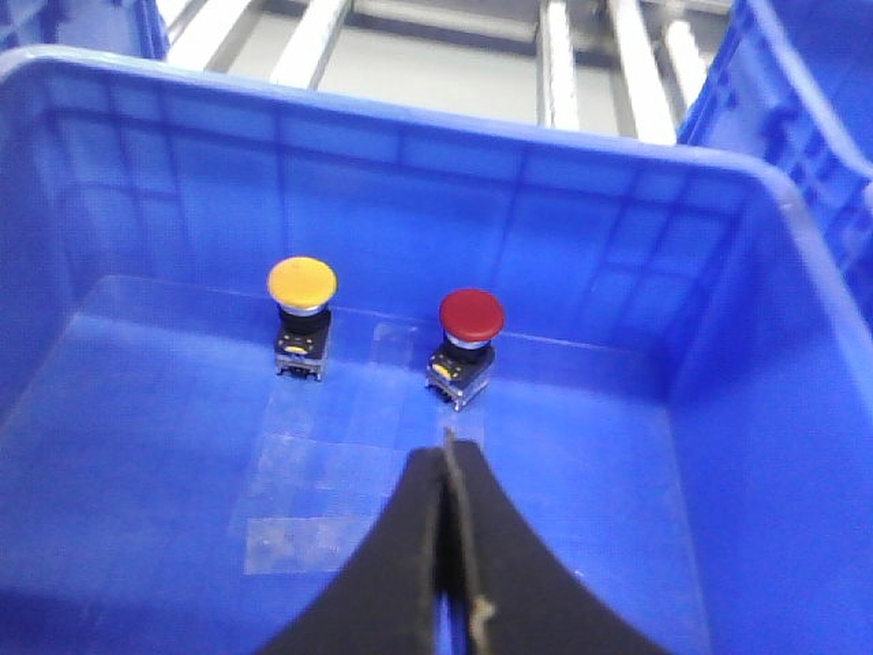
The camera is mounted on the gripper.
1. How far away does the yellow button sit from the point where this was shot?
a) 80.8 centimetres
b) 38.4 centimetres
b
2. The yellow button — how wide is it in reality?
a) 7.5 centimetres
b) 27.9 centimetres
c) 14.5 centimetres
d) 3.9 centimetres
d
